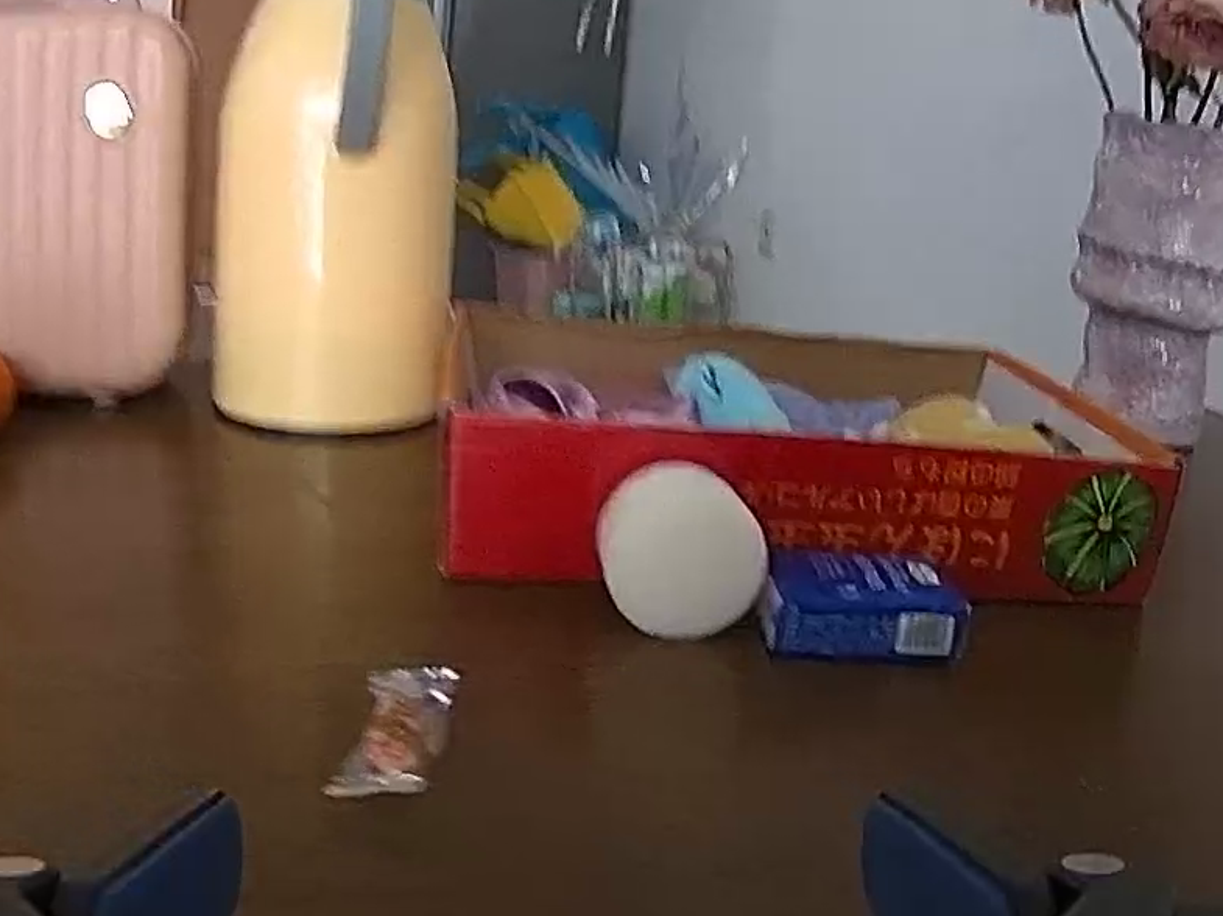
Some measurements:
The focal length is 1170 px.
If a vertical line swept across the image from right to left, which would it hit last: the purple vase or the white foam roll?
the white foam roll
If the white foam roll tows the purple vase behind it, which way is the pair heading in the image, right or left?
left
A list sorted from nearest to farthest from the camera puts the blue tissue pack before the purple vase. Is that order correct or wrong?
correct
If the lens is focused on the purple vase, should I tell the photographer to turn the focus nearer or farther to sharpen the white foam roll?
nearer
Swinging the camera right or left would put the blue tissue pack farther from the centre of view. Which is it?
left
